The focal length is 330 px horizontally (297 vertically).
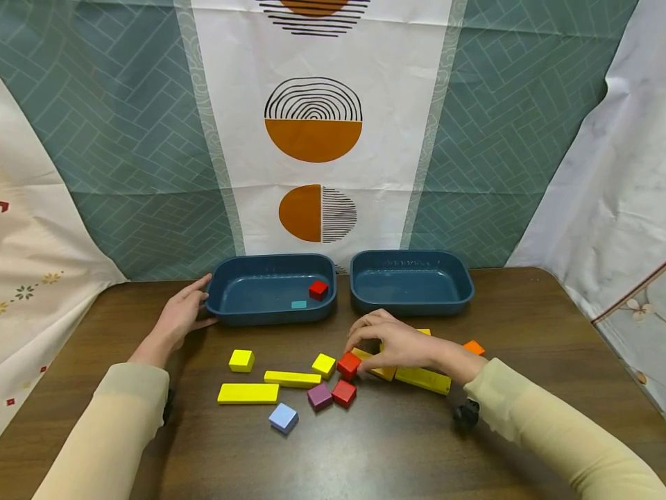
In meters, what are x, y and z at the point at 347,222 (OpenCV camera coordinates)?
(0.030, -0.061, 0.666)

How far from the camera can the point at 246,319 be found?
641mm

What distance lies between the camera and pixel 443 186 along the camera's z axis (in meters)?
0.603

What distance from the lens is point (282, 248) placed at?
0.704 m

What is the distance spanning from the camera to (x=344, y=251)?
710mm

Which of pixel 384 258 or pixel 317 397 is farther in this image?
pixel 384 258

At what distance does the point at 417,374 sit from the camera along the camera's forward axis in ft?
1.759

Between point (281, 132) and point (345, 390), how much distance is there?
1.526 feet

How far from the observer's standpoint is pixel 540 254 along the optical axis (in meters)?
0.735

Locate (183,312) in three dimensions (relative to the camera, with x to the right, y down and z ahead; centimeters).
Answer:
(-24.1, 11.3, 55.3)

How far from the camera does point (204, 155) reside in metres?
0.538

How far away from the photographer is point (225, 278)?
0.738 m

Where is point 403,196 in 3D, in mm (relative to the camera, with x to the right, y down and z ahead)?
(138, -115, 626)

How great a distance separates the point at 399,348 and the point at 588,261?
45.9cm

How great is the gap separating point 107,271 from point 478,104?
0.760 metres

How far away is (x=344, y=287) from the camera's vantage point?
2.378 feet

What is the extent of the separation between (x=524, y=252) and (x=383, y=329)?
1.459 ft

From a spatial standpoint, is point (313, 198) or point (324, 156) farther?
point (313, 198)

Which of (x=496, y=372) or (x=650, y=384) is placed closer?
(x=496, y=372)

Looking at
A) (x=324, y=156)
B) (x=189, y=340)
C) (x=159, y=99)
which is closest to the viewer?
(x=159, y=99)

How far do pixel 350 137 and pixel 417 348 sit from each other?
0.384 meters

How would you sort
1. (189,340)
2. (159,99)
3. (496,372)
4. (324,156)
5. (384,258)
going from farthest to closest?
(384,258) → (189,340) → (324,156) → (159,99) → (496,372)

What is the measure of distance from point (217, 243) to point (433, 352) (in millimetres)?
483
